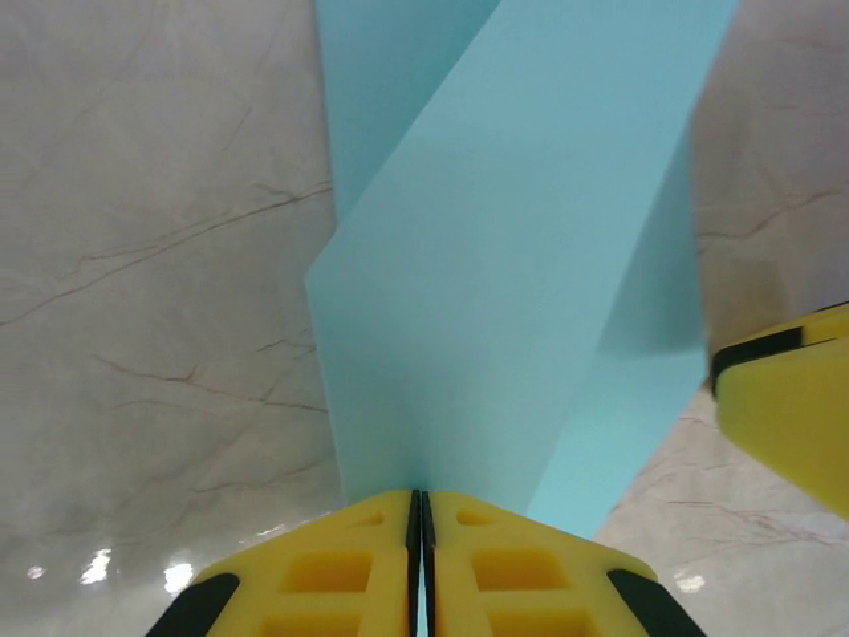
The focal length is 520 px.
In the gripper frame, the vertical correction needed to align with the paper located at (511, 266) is 4 centimeters up.
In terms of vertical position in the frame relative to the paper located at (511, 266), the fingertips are further down.
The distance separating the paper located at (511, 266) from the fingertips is 5 centimeters.
